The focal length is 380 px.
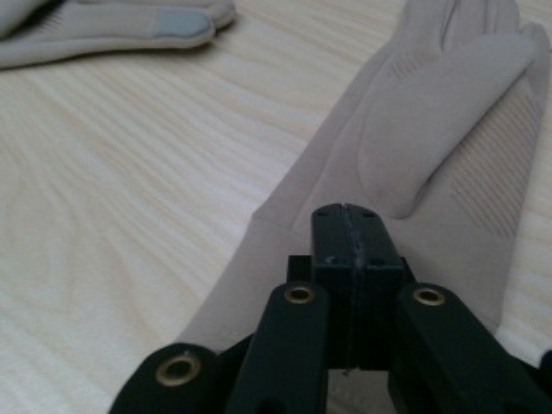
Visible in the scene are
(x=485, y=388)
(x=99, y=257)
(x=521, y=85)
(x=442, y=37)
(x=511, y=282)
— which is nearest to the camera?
(x=485, y=388)

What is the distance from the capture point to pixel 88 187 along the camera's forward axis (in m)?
0.165

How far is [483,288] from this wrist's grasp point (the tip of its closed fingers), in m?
0.050

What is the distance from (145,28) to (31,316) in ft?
0.513

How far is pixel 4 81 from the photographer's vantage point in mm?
207

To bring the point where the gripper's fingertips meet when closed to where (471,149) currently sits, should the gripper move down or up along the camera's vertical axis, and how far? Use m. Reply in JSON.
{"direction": "up", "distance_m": 0.031}

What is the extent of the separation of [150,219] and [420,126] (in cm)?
12.0

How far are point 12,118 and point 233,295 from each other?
0.155m

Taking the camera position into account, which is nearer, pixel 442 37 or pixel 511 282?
pixel 511 282

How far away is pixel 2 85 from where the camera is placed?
20.6 centimetres

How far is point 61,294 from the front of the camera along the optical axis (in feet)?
0.467

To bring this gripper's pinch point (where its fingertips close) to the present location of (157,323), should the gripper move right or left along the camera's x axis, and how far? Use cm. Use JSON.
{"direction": "left", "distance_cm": 5.8}

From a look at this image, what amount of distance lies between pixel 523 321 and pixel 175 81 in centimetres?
18.5

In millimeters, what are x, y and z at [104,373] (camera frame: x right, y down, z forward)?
(-56, 55, 127)

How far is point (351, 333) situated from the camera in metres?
0.077

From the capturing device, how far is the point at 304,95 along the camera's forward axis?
7.11 inches

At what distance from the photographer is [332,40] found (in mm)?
199

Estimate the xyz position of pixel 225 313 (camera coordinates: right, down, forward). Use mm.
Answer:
(-15, 31, 112)

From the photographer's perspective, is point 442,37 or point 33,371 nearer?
point 33,371

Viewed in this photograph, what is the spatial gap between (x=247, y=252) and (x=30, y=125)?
0.134m

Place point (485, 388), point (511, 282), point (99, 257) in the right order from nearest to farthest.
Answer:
point (485, 388), point (511, 282), point (99, 257)

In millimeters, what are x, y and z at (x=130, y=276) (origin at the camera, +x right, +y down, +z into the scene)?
(-54, 26, 143)

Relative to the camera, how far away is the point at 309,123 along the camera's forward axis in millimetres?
171

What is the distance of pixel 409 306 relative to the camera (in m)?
0.067

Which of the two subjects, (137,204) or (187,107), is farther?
(187,107)

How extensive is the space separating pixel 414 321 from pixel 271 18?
0.200 m

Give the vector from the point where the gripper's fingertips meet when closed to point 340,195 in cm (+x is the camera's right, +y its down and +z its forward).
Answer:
(0.8, -1.1, 3.6)
